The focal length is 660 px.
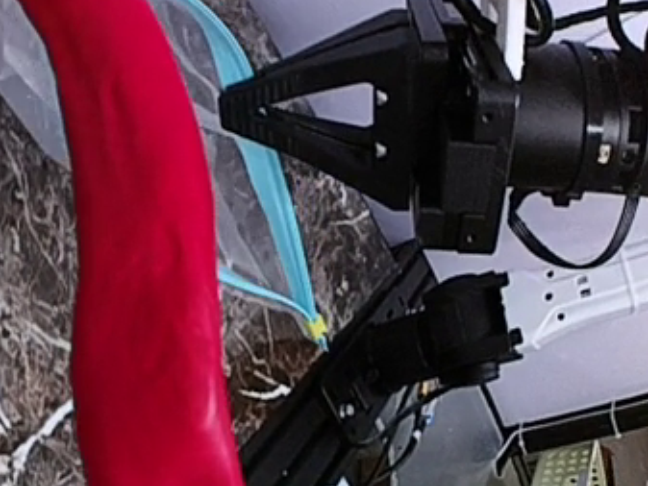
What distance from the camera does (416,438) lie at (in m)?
0.590

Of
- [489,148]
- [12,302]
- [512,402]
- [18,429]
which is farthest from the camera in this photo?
[512,402]

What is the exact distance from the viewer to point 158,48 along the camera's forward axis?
0.099 meters

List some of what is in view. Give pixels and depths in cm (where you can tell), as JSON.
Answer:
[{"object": "yellowish slider", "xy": [316, 327]}, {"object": "long red chilli", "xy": [145, 277], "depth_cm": 8.8}]

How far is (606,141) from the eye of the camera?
220 millimetres

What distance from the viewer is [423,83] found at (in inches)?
8.55

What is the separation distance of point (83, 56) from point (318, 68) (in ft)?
0.460

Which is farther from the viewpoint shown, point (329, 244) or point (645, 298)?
point (329, 244)

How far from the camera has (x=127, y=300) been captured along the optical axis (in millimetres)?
88

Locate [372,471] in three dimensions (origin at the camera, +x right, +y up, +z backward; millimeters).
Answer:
(46, -196, -550)

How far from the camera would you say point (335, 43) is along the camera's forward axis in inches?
9.40

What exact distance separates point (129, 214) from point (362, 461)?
0.496 metres

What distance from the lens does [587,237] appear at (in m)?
0.650

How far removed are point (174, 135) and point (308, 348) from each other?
1.500 feet

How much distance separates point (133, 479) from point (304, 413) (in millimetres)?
435

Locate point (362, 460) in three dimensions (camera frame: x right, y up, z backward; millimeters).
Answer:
(36, -184, -545)

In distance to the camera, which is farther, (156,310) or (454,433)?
(454,433)

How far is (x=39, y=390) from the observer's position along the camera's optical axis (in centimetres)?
32.8
